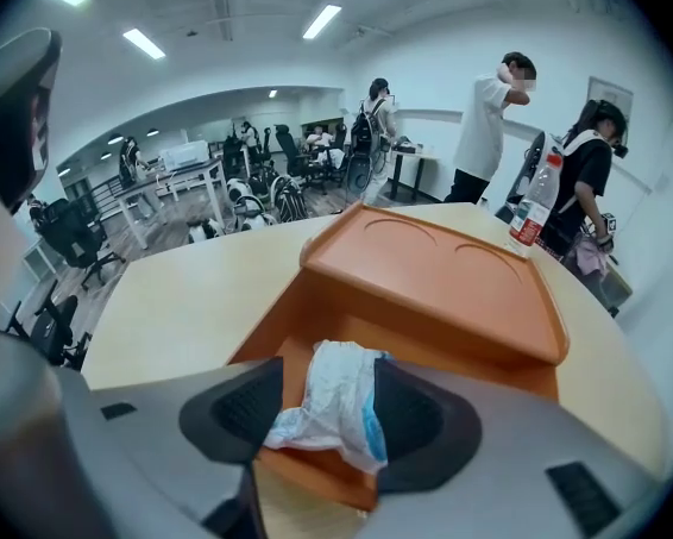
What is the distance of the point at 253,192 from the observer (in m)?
2.302

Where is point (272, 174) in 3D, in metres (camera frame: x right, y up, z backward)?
(-1.015, 1.551, -2.609)

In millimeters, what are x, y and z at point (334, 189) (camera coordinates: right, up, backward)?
(-20, 1437, -3088)

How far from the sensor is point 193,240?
42.97 inches

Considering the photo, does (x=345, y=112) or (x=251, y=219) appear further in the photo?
(x=345, y=112)

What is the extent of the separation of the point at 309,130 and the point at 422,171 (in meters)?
3.007

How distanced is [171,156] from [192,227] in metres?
1.120

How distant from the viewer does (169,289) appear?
0.241 m

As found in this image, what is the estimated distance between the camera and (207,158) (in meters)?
1.619

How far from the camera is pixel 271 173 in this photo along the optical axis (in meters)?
2.613

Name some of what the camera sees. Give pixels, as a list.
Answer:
- orange plastic box (440,275)

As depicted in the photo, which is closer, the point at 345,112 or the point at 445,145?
the point at 445,145

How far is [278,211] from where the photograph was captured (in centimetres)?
188.1

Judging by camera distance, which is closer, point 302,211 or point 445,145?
point 302,211

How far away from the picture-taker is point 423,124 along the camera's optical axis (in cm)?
243.9

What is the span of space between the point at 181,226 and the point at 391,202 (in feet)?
10.395

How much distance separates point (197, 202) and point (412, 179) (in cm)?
394.2

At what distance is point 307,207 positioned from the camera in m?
2.420
